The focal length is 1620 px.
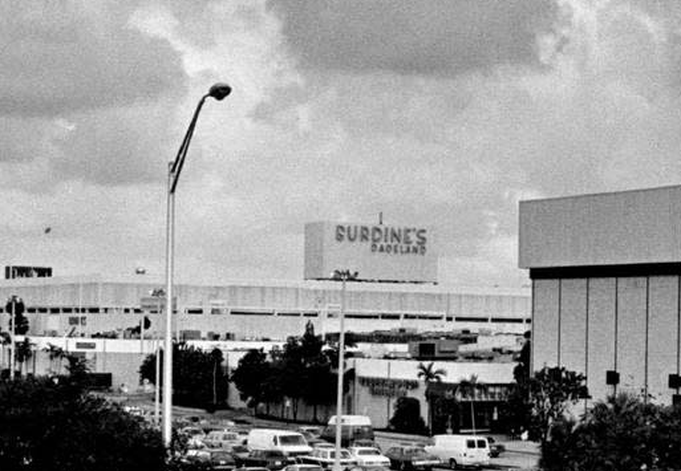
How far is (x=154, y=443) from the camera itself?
31.9 meters

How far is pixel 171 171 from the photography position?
32876mm

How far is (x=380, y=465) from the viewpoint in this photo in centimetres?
7976

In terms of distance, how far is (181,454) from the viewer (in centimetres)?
3330
